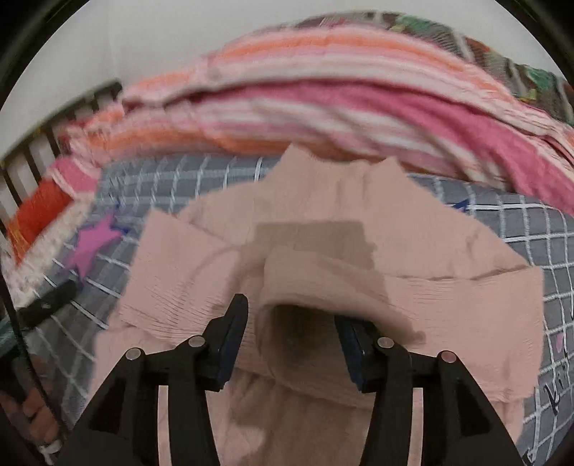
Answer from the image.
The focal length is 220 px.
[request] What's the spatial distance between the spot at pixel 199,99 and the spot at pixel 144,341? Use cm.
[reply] 34.0 centimetres.
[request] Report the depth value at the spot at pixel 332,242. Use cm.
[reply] 20.1 centimetres.
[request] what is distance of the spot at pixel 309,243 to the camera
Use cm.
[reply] 20.3 centimetres.
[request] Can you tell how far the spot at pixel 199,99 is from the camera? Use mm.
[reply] 275 millimetres.
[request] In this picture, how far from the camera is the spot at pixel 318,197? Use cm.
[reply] 22.5 centimetres.
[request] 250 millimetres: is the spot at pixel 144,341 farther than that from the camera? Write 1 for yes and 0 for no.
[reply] 0
